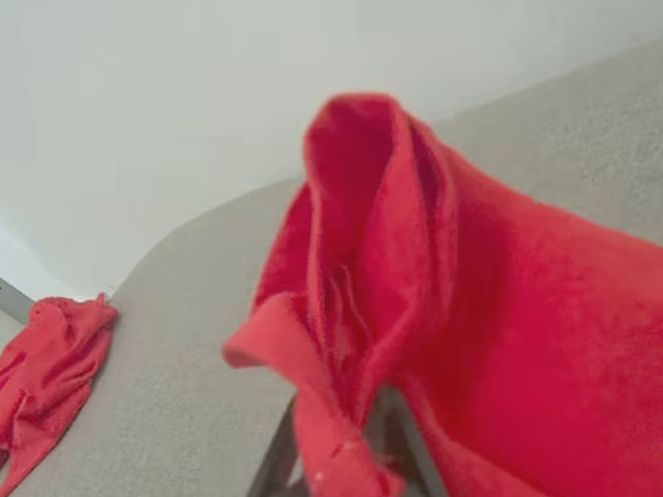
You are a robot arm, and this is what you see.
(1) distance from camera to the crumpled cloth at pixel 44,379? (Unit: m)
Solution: ~0.478 meters
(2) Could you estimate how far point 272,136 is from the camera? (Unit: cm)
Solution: ~72.6 centimeters
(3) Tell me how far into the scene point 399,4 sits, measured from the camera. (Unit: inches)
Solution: ~22.2 inches
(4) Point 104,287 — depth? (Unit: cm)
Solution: ~113.8 centimeters
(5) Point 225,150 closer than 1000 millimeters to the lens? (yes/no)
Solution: yes
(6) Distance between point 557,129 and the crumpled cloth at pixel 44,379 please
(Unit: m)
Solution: ~0.386 meters
